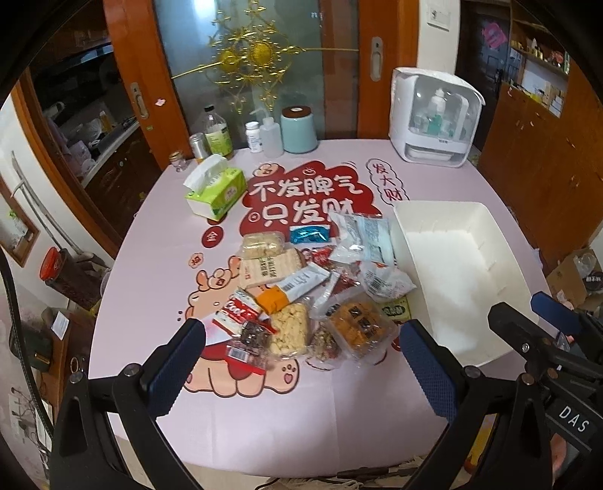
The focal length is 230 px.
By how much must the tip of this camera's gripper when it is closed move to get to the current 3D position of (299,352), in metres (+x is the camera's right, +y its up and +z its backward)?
(-0.001, -0.108, -0.190)

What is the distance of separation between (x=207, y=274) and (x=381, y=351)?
35.2 centimetres

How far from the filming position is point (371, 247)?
41.2 cm

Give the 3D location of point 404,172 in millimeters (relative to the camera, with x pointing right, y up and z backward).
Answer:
(306, 242, -596)

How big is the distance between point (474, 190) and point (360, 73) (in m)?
0.510

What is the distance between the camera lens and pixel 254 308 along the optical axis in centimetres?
38.1

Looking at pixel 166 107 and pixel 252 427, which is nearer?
pixel 252 427

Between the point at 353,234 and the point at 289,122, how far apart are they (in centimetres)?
40.7

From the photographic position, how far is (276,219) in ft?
1.689

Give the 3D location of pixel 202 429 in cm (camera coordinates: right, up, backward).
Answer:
(-15.6, -27.9, -27.1)

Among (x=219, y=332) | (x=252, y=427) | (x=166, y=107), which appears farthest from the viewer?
(x=166, y=107)

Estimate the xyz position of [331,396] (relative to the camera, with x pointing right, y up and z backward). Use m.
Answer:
(0.047, -0.212, -0.301)

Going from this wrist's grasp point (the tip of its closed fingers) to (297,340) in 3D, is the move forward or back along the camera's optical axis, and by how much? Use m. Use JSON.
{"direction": "forward", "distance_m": 0.196}

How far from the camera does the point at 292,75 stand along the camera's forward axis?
566 millimetres

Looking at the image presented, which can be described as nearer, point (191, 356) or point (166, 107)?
point (191, 356)

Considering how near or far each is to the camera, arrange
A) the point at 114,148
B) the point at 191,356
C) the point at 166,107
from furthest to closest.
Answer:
the point at 114,148, the point at 166,107, the point at 191,356

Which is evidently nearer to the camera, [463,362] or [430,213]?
[463,362]

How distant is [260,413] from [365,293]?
0.253m

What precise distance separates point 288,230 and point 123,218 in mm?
1392

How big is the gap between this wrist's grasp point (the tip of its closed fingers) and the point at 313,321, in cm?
23.8

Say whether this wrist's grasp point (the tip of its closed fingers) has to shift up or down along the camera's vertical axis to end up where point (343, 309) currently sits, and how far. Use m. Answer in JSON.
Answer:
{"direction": "down", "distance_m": 0.045}

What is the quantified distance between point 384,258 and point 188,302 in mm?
383

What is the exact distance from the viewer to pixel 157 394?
0.201ft

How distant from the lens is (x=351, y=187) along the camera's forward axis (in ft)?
1.845

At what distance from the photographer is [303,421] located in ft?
0.920

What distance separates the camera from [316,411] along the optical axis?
0.945 ft

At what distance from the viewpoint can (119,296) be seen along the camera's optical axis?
424 millimetres
